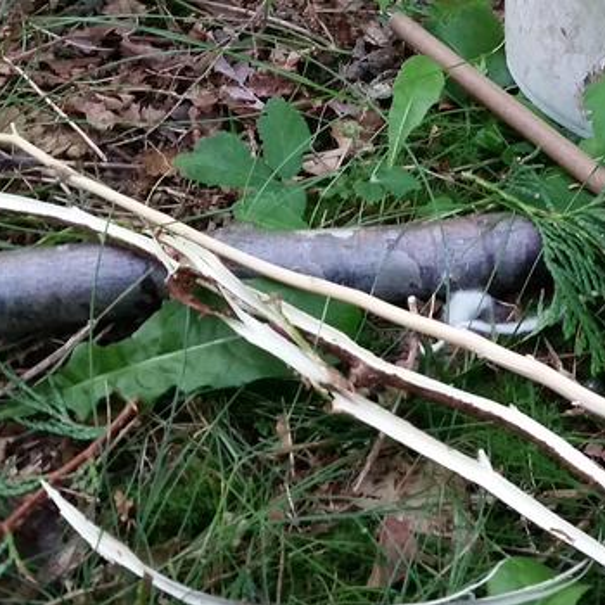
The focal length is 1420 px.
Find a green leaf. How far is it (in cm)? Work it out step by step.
Position in the image: (175, 358)
Endpoints: (50, 386), (358, 313)
Apparent span = √((358 − 50)² + (386 − 313)²) = 317 px
Actual span ≈ 9.3 cm
Distance = focal length × actual span / apparent span = 1420 × 9.3 / 317 = 41.7 cm
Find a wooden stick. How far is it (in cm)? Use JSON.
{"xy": [503, 106], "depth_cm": 47.9}
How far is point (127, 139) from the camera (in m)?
0.493
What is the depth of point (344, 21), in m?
0.533
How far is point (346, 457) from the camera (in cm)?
41.7
